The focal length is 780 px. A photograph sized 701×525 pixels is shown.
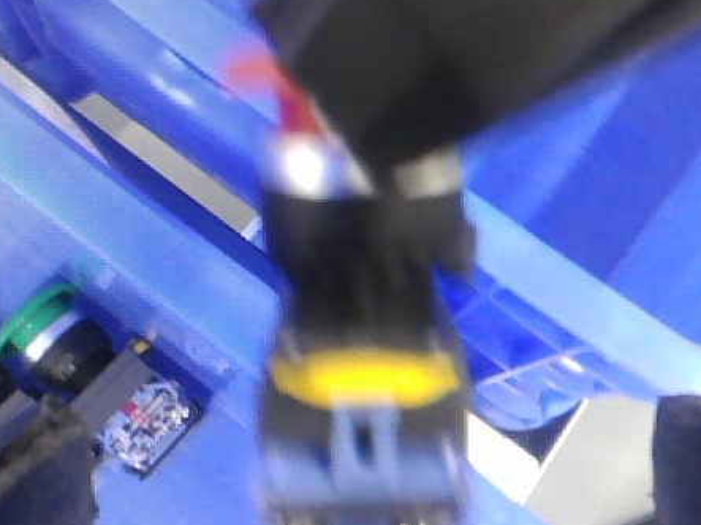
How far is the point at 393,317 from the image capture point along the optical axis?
0.449 ft

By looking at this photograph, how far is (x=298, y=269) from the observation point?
0.141 meters

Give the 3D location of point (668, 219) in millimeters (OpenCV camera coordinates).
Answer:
(141, -19, 346)

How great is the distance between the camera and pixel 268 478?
13.2 centimetres

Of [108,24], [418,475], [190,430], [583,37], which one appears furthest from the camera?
[190,430]

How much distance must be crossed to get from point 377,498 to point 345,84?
0.069 meters

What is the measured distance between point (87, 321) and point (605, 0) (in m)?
0.247

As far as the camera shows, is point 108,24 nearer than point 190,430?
Yes

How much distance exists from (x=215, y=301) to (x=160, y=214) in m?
0.027

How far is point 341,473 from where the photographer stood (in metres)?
0.131

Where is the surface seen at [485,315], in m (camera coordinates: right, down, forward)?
(0.039, 0.015, 0.224)

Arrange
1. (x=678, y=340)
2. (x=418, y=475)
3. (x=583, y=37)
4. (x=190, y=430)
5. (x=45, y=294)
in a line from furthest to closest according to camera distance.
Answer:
1. (x=190, y=430)
2. (x=45, y=294)
3. (x=678, y=340)
4. (x=418, y=475)
5. (x=583, y=37)

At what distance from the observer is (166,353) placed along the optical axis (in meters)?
0.289

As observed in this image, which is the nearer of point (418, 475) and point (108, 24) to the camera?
point (418, 475)

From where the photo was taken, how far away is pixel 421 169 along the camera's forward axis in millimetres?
128

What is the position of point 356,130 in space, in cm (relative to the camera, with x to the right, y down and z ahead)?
(0.1, -1.9, 11.1)

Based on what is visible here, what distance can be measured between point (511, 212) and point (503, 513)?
219 millimetres

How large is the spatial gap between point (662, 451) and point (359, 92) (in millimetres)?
68

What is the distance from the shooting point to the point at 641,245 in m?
0.351

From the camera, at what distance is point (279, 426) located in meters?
0.133

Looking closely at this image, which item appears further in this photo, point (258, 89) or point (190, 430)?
point (190, 430)

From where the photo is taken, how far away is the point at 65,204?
0.197m

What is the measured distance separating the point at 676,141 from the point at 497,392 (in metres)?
0.169
